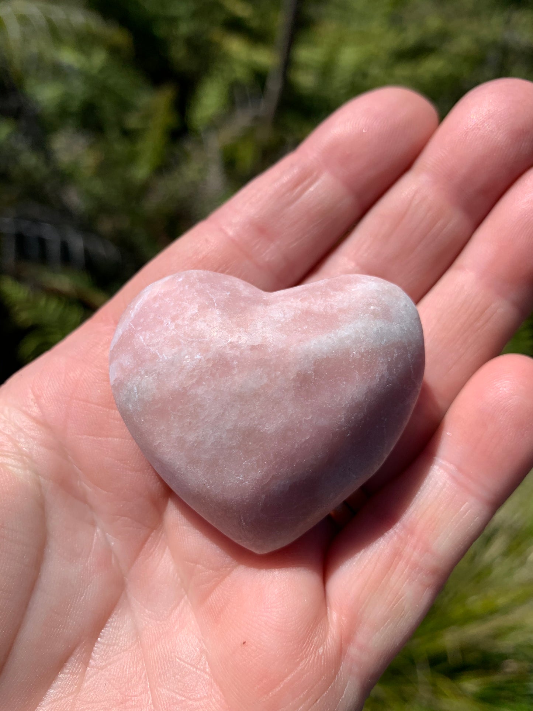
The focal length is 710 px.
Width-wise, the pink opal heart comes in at 0.06 m.
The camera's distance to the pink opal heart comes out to 0.13 m.
